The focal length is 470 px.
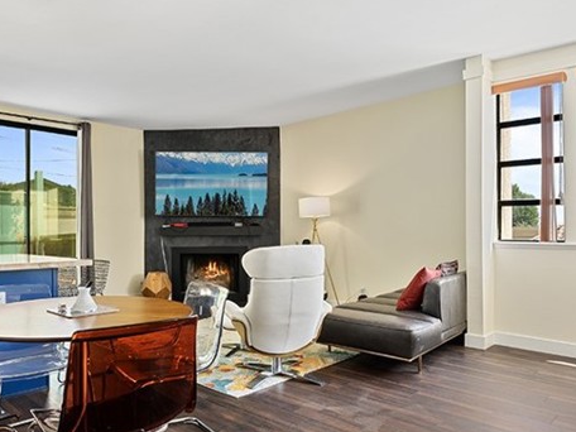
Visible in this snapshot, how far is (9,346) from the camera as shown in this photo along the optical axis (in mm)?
2310

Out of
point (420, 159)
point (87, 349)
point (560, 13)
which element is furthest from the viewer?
point (420, 159)

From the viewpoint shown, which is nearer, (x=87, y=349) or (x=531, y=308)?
(x=87, y=349)

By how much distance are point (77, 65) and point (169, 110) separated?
1724 millimetres

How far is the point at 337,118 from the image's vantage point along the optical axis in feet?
20.8

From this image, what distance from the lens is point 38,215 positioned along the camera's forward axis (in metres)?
5.65

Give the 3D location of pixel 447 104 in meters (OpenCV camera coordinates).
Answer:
(1.60, -1.15, 5.34)

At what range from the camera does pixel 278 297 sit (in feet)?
10.7

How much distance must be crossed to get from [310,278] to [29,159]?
4277 millimetres

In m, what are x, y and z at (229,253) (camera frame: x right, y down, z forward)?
(-0.91, 0.56, 6.73)

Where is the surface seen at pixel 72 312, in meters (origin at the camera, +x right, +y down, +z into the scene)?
(-0.98, 0.44, 1.98)

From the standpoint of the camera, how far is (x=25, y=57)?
12.5 feet

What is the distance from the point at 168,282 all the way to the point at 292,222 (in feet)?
6.40

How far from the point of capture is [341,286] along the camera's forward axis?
247 inches

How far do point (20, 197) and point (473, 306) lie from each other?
17.1ft

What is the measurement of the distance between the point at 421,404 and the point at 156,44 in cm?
326

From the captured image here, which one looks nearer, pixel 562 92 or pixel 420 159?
pixel 562 92

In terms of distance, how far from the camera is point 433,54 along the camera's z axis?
437 centimetres

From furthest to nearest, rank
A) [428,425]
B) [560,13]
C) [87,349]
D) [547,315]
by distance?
[547,315]
[560,13]
[428,425]
[87,349]

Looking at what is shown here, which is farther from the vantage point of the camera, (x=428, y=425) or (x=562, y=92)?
(x=562, y=92)

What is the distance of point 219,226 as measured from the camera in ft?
21.7

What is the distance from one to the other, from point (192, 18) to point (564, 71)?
314cm

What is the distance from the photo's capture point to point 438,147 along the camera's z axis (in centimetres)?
540
